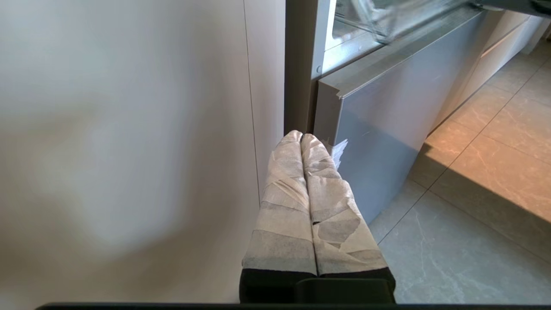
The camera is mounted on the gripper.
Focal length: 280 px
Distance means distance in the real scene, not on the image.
Please compute the straight-line distance between pixel column 159, row 91 and pixel column 126, row 88.
3.4 cm
Where along the depth axis is pixel column 393, row 120, counting from the camera?
63.5 cm
Please tell me the depth of pixel column 429, row 196 as seen from the camera.
126.3 cm
Give me the depth of pixel column 126, row 88.
27.6 cm
Depth reading at pixel column 498, row 106?
172.6 cm
Could you tell me how far apart pixel column 373, row 202 and pixel column 498, row 106 really are?
139.9 cm
Measure how far pixel column 381, row 176 and pixel column 429, row 196 are from each other.
59.0 cm
